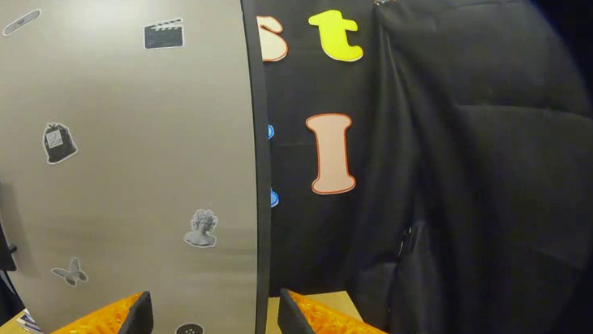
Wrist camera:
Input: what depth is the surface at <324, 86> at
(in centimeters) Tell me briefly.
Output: The surface at <324, 86> sits about 88.7 cm away.
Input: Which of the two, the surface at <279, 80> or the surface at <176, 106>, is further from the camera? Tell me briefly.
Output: It's the surface at <279, 80>.
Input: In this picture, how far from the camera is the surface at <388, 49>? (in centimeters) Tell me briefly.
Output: It's about 91.9 cm away.
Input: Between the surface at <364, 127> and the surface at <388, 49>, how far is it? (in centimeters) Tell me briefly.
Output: Best guess: 40.2 cm.
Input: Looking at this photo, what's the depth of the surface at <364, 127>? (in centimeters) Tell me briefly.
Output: Its depth is about 93.3 cm.
